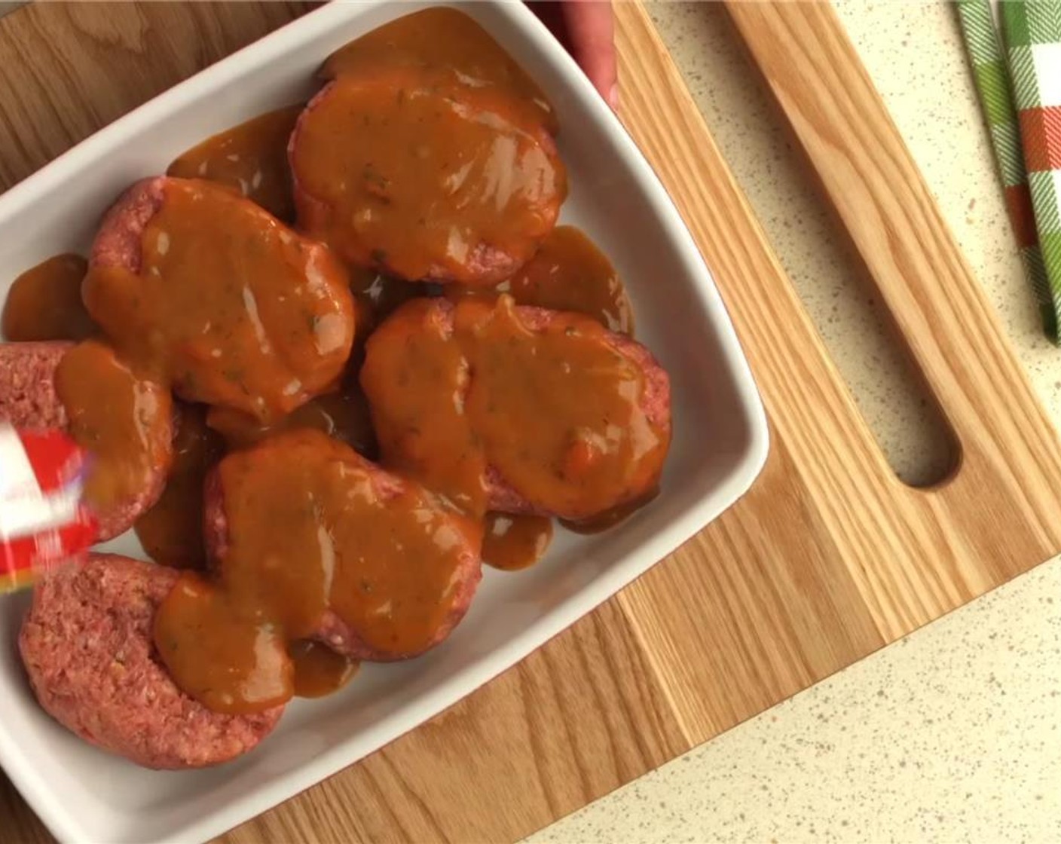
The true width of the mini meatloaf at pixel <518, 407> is 3 inches.
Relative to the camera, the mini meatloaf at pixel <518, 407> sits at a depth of 24 inches.
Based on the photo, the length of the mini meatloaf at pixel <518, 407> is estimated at 4 inches.
